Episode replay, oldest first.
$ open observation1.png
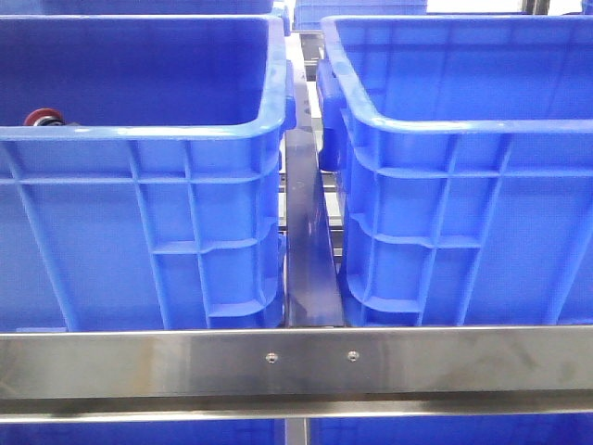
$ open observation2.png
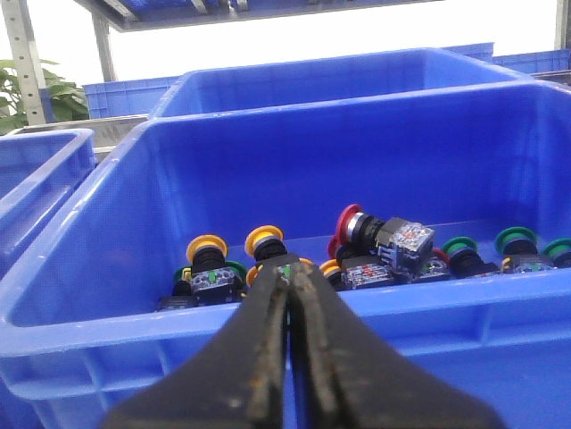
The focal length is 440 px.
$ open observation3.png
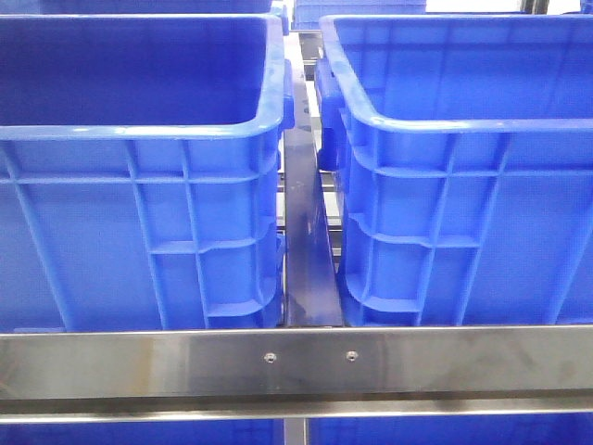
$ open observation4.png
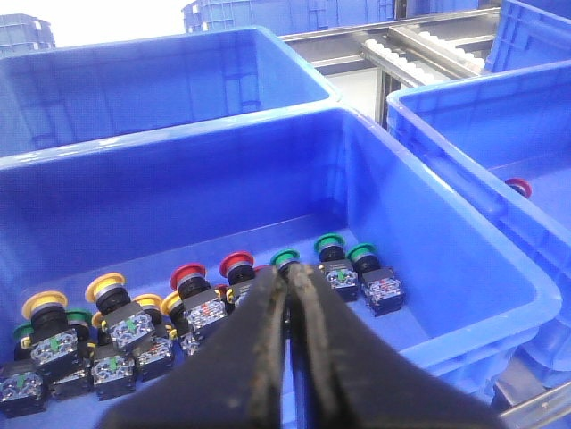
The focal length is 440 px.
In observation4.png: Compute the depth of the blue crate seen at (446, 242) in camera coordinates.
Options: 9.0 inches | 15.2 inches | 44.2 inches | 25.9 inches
15.2 inches
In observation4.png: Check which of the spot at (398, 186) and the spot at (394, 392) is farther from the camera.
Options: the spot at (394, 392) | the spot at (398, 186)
the spot at (398, 186)
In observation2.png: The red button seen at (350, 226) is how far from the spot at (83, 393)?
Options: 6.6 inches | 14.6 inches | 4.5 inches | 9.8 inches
9.8 inches
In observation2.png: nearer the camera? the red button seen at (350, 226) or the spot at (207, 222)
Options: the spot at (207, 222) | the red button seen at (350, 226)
the red button seen at (350, 226)
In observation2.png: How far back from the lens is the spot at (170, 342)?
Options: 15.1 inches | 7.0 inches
7.0 inches
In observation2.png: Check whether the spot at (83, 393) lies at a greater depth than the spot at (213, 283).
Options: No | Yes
No
